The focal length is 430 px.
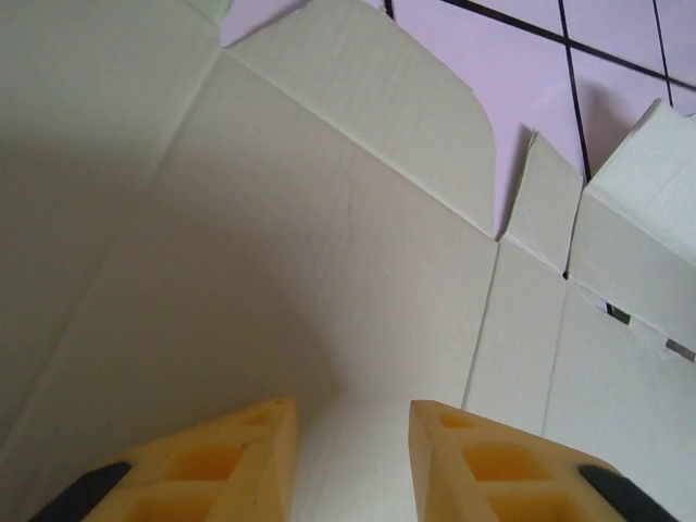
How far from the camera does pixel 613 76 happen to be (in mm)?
204

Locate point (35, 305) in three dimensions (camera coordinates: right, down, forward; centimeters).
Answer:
(-5.5, 0.7, 7.6)

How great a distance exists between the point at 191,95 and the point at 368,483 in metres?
0.102

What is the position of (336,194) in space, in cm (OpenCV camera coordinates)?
(-0.2, -1.8, 11.2)

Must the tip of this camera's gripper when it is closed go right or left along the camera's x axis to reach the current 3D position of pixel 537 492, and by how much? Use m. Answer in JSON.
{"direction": "right", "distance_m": 0.025}

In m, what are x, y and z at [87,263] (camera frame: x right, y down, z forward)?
(-0.049, 0.000, 0.081)

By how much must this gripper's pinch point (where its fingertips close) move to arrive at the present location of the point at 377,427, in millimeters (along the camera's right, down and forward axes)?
(7, 9, 18)

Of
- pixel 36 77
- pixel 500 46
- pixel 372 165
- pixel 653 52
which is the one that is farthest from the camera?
pixel 653 52

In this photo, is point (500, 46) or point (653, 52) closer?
point (500, 46)

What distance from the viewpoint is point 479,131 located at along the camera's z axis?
146mm

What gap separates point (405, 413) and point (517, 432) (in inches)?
1.77

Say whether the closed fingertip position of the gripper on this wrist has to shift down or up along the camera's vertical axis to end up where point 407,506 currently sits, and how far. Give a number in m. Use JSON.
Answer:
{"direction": "down", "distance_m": 0.030}

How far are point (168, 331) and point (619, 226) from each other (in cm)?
19.2

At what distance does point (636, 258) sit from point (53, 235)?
222 millimetres

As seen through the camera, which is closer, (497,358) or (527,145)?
(497,358)

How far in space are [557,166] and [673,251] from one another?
10.2cm

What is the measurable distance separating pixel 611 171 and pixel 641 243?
0.131ft

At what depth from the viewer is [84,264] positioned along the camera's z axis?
80mm

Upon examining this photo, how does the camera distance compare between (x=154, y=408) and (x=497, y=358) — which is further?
(x=497, y=358)

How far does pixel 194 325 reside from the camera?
0.090m

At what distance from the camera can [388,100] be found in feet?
0.413

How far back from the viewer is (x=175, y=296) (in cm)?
8.9

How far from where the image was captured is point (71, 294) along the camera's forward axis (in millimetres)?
79

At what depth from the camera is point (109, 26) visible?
0.087m

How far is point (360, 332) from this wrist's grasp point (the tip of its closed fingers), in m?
0.024

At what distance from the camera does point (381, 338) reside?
0.377ft

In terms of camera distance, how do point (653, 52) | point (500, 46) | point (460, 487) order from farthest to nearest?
point (653, 52)
point (500, 46)
point (460, 487)
